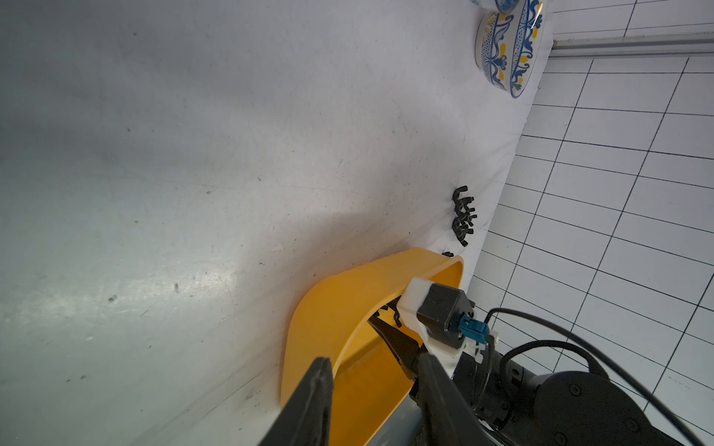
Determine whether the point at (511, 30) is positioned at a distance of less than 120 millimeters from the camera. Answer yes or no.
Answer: no
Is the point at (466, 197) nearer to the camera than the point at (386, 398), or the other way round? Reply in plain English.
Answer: I'd say the point at (386, 398).
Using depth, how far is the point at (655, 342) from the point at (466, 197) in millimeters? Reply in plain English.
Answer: Roughly 524 millimeters.
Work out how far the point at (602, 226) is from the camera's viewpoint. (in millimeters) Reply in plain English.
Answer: The depth is 587 millimeters.
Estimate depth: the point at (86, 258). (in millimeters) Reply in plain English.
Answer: Approximately 104 millimeters.
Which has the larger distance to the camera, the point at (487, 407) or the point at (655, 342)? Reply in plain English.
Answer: The point at (655, 342) is farther.
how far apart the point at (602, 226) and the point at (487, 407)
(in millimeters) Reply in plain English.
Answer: About 598 millimeters, straight-line.
